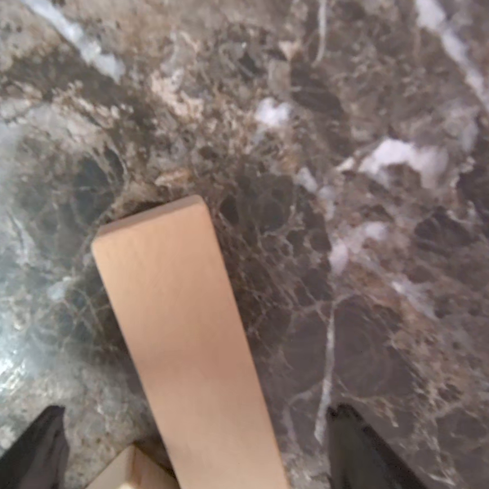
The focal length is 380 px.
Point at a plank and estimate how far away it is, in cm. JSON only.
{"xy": [161, 266], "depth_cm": 9.2}
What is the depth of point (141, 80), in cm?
9.7
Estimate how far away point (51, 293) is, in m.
0.106
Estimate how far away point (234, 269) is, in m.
0.110
